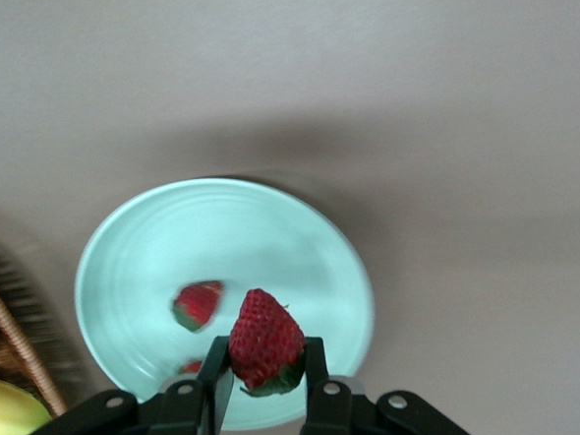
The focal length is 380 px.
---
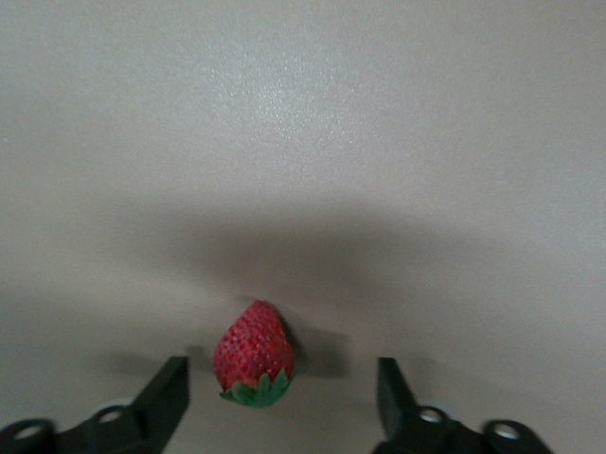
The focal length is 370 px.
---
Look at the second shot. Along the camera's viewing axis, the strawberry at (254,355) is 13.5 cm out.
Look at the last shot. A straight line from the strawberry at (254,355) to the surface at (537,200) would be 12.8 cm long.
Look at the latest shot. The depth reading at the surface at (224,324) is 15.7 cm.
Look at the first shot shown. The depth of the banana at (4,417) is 26.4 cm.
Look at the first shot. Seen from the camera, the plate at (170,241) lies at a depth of 26.0 cm.
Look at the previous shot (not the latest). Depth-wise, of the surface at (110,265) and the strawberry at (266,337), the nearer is the strawberry at (266,337).
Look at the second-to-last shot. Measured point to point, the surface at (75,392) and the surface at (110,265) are 13.5 cm apart.
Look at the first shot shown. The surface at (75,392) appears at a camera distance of 31.3 cm.
